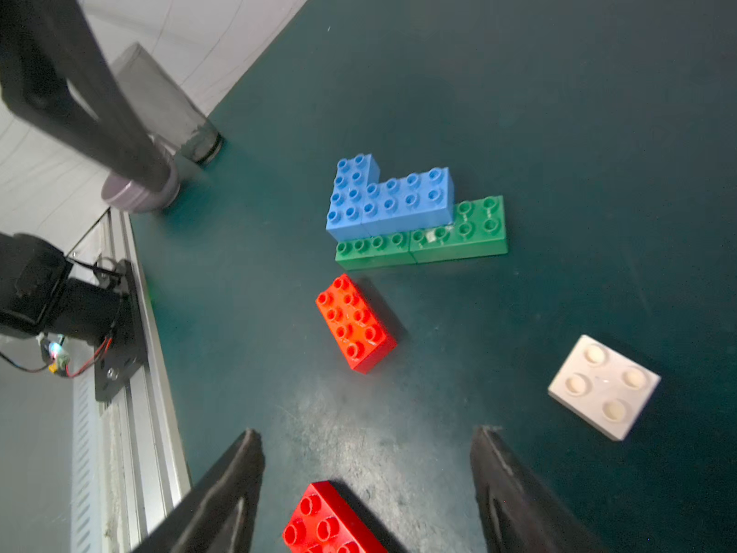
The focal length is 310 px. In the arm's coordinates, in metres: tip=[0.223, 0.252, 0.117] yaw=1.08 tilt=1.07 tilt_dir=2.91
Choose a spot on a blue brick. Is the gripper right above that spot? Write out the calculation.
Blue brick: at (411, 202)
Spot straight below the gripper: (444, 465)
Offset right in the picture ≈ 0.008 m (as if seen from straight overhead; perspective puts the point's pixel left of the landing spot)
Offset up in the picture ≈ 0.150 m
Picture right, in the arm's axes = (cos(yaw), sin(yaw)) = (cos(1.08), sin(1.08)) = (0.471, 0.882)
Picture up, in the arm's axes = (-sin(yaw), cos(yaw)) = (-0.882, 0.471)
Move = offset right · picture right + offset up · picture up = 0.008 · (0.471, 0.882) + 0.150 · (-0.882, 0.471) = (-0.129, 0.078) m
New position = tip + move = (0.223, 0.252) + (-0.129, 0.078) = (0.094, 0.330) m
Length of the move = √((-0.129)² + 0.078²) = 0.151 m
Lined up (within 0.02 m)? 0.151 ≥ 0.02, so no
